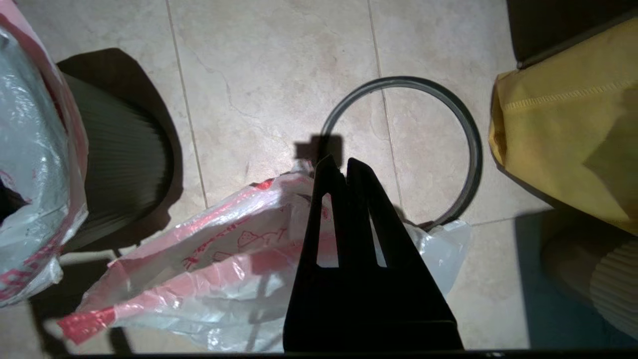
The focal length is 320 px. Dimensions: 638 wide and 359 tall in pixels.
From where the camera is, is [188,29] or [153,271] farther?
[188,29]

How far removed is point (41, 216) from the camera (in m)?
0.24

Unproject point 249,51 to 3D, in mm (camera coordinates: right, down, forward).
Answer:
(-110, -197, 491)

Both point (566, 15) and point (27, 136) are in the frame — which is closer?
point (27, 136)

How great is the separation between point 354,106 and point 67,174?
37.1 centimetres

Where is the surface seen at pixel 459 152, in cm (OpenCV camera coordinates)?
(22.0, -4.2, 50.8)

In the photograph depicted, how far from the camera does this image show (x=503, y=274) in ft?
1.71

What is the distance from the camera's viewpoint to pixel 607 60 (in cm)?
32.1

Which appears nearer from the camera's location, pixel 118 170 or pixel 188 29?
pixel 118 170

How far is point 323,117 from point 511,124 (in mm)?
272

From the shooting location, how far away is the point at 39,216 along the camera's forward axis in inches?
9.42

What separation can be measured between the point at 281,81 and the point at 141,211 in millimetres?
276

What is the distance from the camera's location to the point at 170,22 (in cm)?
48.6

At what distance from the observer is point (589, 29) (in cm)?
49.7

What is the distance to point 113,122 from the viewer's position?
0.35 m

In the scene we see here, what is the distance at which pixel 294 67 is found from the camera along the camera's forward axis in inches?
19.46

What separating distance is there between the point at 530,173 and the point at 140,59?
0.60 metres

